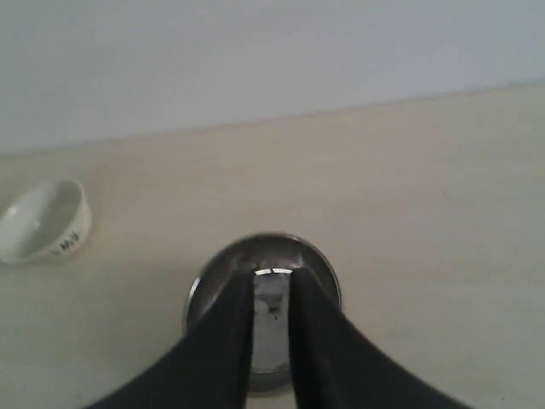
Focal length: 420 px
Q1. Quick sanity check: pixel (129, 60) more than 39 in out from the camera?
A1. no

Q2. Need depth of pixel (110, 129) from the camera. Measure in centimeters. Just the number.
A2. 63.8

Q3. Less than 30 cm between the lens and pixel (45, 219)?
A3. no

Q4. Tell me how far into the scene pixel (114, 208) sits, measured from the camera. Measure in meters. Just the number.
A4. 0.562

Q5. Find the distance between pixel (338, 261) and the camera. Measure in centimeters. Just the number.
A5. 41.8

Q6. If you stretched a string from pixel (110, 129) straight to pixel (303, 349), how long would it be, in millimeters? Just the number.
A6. 616

